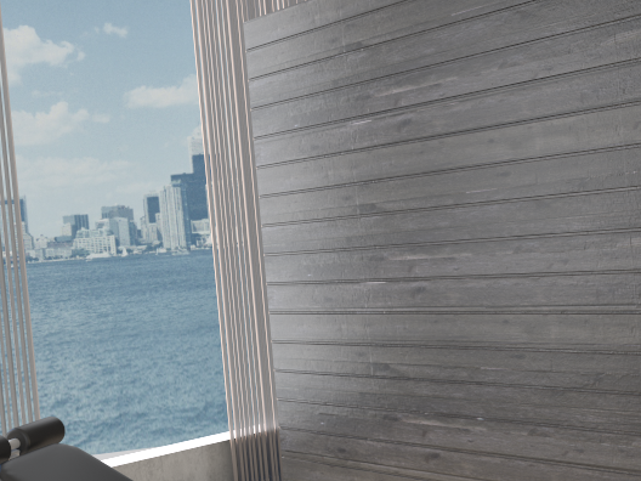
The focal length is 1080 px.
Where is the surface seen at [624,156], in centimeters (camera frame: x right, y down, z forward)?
(92, -26, 324)

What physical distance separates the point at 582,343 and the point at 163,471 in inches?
90.6

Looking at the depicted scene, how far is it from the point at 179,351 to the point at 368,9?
30.2 metres

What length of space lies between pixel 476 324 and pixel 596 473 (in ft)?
2.19

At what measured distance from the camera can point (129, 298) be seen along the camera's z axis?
33.3m

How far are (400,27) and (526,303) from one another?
113 cm

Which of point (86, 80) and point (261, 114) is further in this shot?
point (86, 80)

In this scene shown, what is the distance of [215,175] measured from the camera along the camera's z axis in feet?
16.8

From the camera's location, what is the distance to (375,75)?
4069 millimetres

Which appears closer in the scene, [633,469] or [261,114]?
[633,469]

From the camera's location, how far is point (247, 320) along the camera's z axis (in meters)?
5.19

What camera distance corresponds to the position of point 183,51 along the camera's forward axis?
33680mm

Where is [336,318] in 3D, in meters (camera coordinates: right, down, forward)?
(0.07, 0.32, 4.34)

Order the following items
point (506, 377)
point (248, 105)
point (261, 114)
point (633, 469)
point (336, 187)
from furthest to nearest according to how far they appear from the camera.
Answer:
point (248, 105)
point (261, 114)
point (336, 187)
point (506, 377)
point (633, 469)

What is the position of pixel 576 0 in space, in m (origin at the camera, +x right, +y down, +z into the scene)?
(0.80, -0.75, 3.34)

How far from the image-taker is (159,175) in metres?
33.5

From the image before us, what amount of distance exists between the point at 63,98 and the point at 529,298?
31.0 m

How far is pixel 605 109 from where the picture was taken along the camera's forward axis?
3.29 m

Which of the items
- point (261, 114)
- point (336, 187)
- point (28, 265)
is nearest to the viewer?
point (336, 187)

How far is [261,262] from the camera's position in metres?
5.26

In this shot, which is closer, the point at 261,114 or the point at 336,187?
the point at 336,187

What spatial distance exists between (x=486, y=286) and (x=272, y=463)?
6.42ft

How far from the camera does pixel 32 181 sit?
32928 mm
